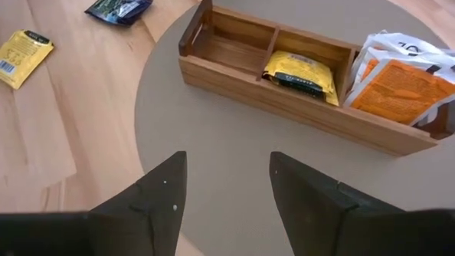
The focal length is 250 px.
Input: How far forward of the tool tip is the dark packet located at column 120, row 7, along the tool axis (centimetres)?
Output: 26.5
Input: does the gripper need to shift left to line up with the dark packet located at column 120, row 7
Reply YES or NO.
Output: YES.
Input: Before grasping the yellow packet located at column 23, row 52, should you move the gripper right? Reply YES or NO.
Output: NO.
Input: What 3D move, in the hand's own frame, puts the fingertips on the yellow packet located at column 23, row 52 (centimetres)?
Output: left by 24.7, up by 2.6, forward by 22.8
